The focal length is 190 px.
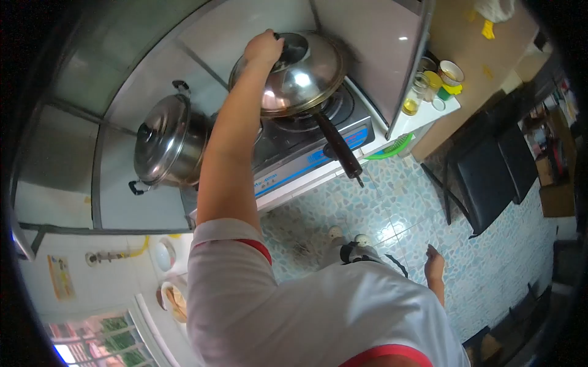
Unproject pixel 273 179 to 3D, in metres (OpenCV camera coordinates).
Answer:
(-0.076, -0.038, 0.583)

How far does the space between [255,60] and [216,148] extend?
190 mm

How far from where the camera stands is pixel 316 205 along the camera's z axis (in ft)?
4.541

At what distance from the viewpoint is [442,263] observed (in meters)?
0.390

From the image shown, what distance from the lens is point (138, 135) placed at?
397 mm

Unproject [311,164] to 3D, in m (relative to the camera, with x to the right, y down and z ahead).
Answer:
(0.040, -0.081, 0.562)

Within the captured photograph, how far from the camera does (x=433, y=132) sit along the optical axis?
831 millimetres

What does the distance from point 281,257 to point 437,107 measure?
4.537 feet

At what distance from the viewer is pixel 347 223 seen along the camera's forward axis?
4.368 ft

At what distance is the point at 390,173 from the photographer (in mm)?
1236

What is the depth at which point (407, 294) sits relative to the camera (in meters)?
0.225

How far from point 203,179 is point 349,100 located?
1.553 ft

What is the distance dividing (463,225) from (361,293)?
1.454 meters

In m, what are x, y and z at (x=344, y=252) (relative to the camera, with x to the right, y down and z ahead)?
(0.124, 0.163, 0.473)

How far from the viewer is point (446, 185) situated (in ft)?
3.450

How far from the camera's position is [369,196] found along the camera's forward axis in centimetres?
128.8
